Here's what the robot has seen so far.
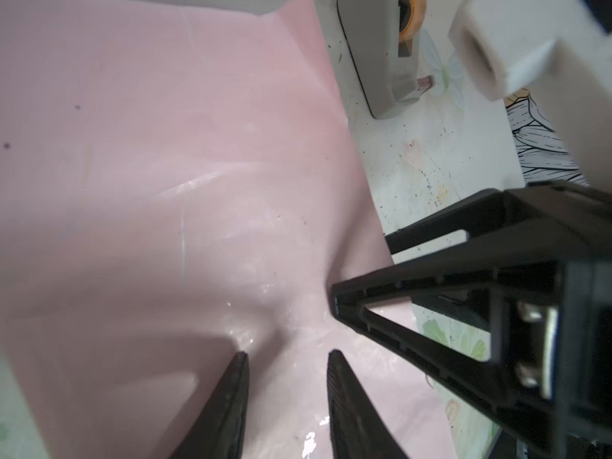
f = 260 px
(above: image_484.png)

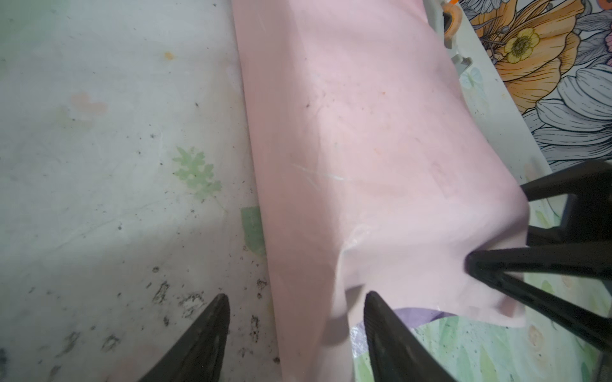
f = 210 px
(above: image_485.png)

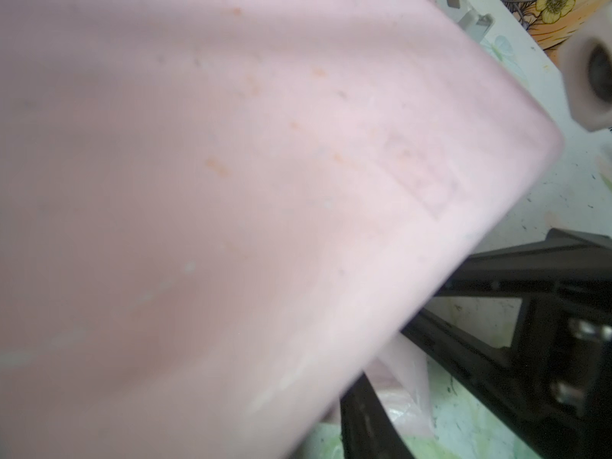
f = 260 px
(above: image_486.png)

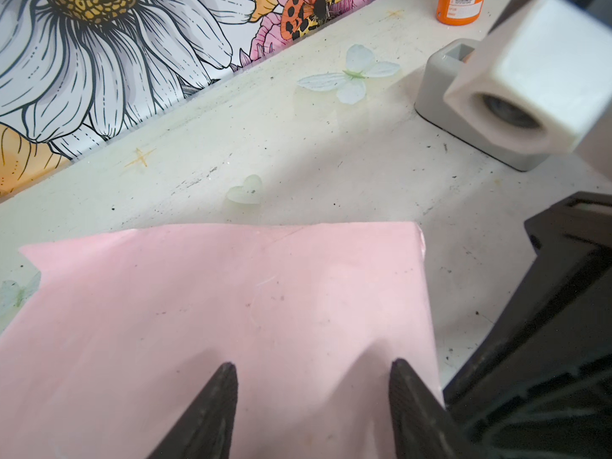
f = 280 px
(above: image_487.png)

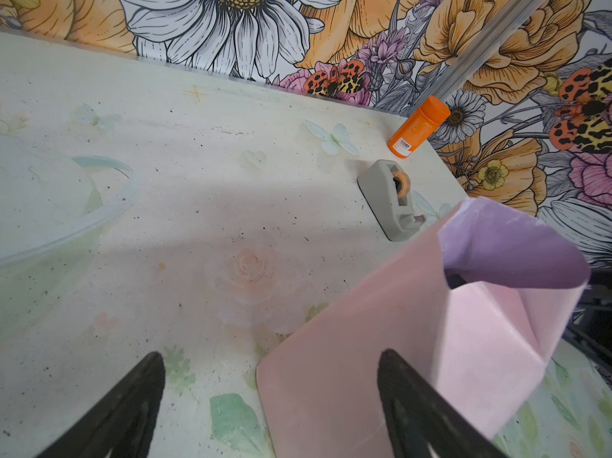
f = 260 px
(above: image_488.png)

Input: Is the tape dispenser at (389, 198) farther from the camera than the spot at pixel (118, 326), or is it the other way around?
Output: For the tape dispenser at (389, 198) versus the spot at pixel (118, 326), the deeper object is the tape dispenser at (389, 198).
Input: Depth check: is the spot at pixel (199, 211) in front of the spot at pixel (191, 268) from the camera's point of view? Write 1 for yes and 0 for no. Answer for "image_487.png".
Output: 0
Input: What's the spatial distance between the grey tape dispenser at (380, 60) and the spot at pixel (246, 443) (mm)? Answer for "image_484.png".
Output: The distance of the grey tape dispenser at (380, 60) from the spot at pixel (246, 443) is about 273 millimetres.
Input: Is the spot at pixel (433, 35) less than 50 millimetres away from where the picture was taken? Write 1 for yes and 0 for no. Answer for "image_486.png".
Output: 0
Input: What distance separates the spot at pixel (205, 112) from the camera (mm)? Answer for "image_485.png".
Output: The range from the camera to the spot at pixel (205, 112) is 149 millimetres.
